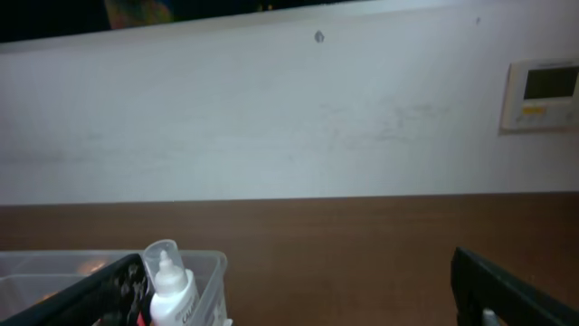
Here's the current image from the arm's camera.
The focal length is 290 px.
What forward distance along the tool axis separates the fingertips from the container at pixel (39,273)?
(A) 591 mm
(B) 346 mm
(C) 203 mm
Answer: C
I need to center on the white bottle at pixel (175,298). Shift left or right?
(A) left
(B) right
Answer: A
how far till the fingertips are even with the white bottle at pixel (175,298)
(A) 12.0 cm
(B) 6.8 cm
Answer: A
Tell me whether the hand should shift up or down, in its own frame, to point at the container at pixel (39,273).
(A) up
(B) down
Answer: B
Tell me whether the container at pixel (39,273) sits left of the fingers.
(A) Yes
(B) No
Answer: A
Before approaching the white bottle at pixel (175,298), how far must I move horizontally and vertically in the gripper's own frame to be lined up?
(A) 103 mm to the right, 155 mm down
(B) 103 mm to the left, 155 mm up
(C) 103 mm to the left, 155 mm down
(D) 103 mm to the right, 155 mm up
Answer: C
